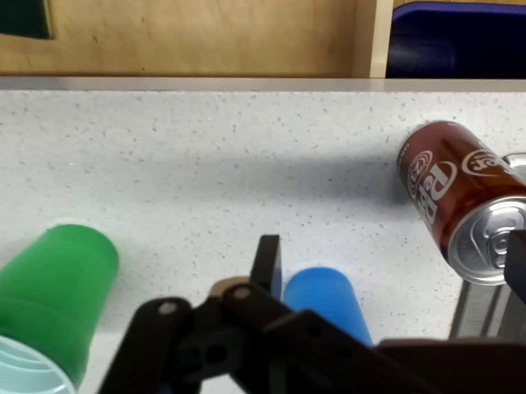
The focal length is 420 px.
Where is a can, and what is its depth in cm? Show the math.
Location: (475, 204)
Opposite edges: (429, 230), (510, 168)
Size in pixels = sqrt((510 - 429)^2 + (230 - 168)^2) = 102 px
Actual size: about 5.4 cm
Distance = focal length * actual size / size in pixels = 420 * 5.4 / 102 = 22.2 cm
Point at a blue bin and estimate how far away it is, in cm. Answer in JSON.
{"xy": [457, 41], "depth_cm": 67.1}
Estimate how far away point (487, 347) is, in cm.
9.8
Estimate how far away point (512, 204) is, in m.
0.206
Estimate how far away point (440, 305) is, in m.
0.376
